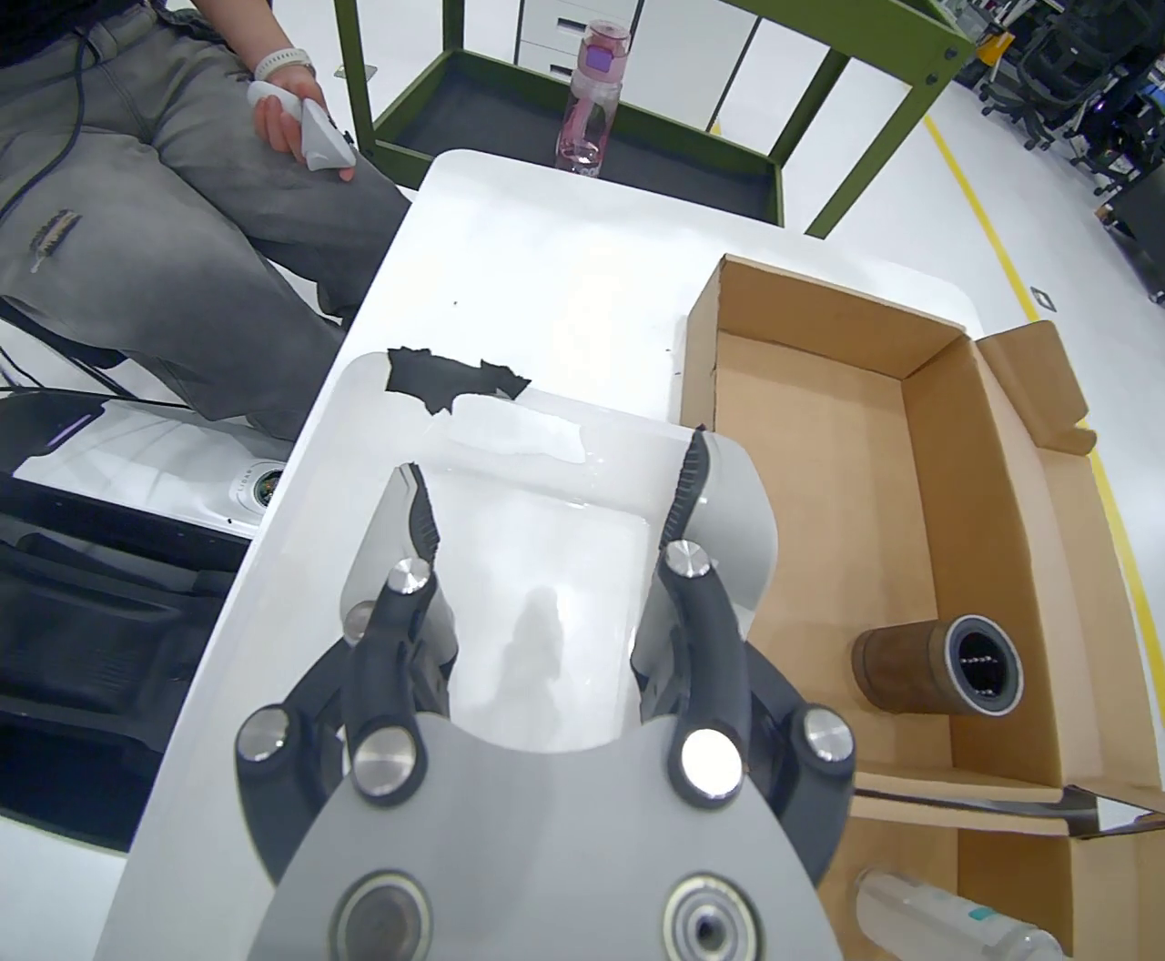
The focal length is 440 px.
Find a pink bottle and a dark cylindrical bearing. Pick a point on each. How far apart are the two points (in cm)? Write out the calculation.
Pink bottle: at (589, 98), depth ≈ 61.4 cm
Dark cylindrical bearing: at (936, 665), depth ≈ 21.4 cm
Gap across the image ≈ 66.0 cm
Depth gap = 61.4 − 21.4 = 40.0 cm
Distance = √(gap across the image² + depth gap²) = √(66.0² + 40.0²) = 77.2 cm
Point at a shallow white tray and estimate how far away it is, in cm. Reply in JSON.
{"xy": [508, 545], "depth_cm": 27.8}
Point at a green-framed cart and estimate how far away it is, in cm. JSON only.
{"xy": [835, 27], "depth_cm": 38.5}
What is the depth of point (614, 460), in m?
0.243
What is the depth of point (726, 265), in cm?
31.9
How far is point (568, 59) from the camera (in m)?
1.484
